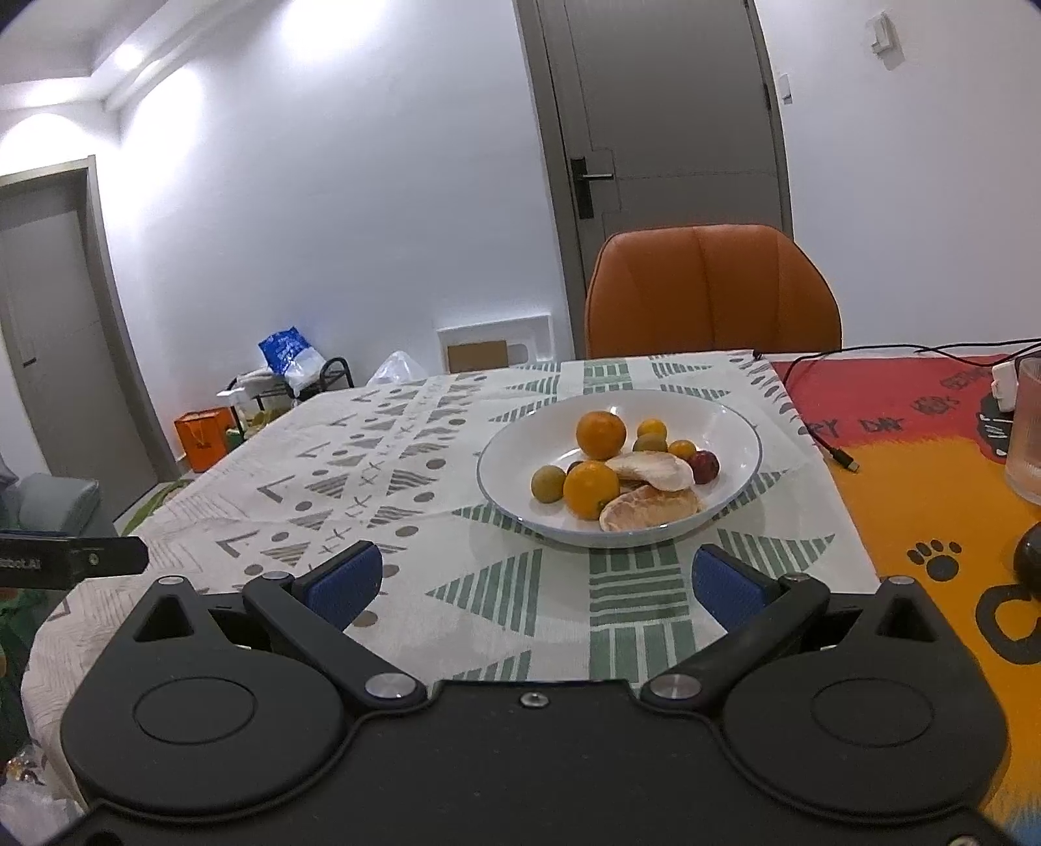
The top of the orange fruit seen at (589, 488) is 1.7 in above the table.
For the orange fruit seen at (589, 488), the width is 1.5 in.
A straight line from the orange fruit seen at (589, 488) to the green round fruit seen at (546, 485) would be 1.7 in long.
